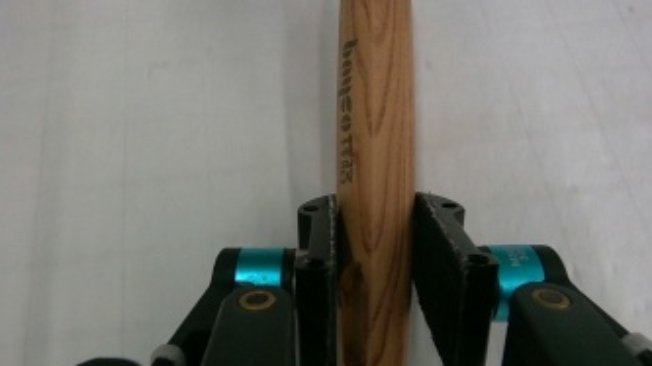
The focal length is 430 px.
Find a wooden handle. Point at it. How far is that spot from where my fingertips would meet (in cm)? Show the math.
Where the fingertips would meet: pixel (365, 239), depth ≈ 11.2 cm
Wooden handle: pixel (374, 190), depth ≈ 8.8 cm
Ahead = object depth - fingertip depth = 8.8 - 11.2 = -2.4 cm
Right of the fingertips ≈ 0.0 cm
Down from the fingertips ≈ -1.2 cm
Distance = √(ahead² + right² + down²) = √((-2.4)² + 0.0² + (-1.2)²) = 2.7 cm
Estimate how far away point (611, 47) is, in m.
0.14
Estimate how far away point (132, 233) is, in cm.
11.5
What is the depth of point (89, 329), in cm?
10.6
